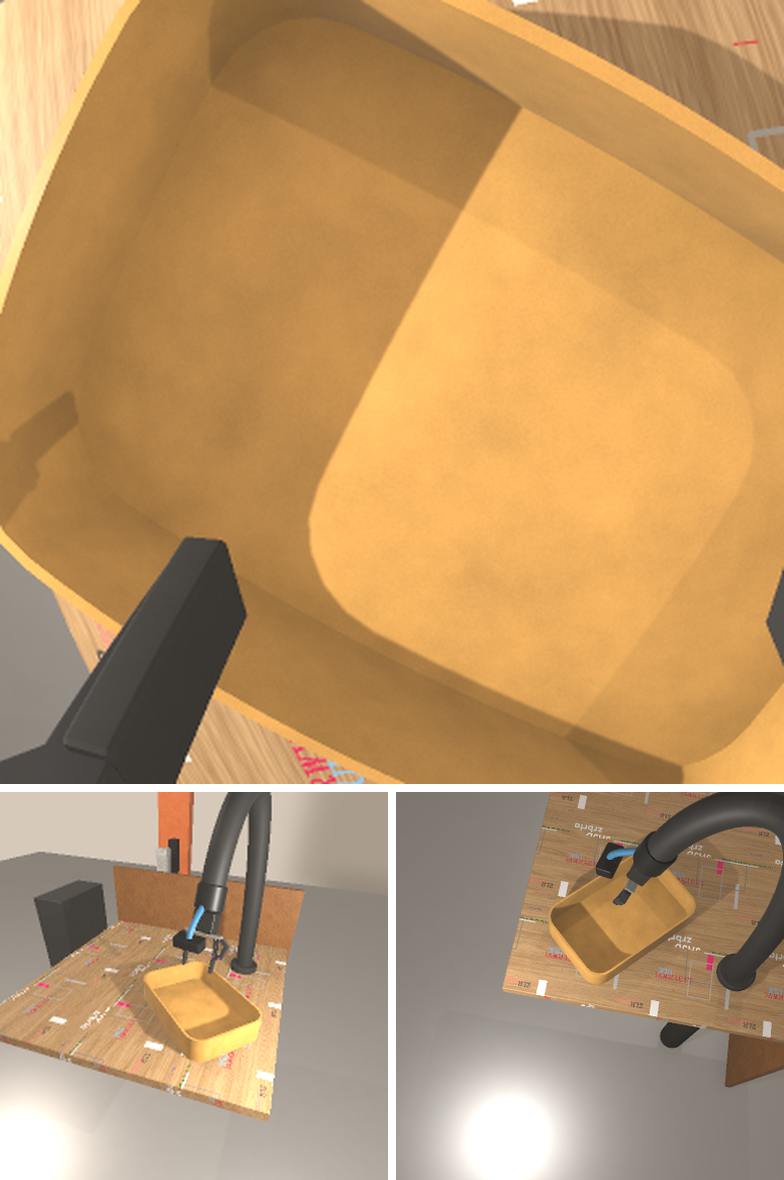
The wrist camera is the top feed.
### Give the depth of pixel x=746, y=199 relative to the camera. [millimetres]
155 millimetres

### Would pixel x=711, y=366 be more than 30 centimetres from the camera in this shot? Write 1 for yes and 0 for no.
0

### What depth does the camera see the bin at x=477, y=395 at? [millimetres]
216 millimetres

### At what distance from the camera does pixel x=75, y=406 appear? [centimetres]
24.5 centimetres

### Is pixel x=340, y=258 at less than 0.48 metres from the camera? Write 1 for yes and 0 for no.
1

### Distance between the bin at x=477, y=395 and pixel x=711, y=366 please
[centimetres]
8.0 centimetres

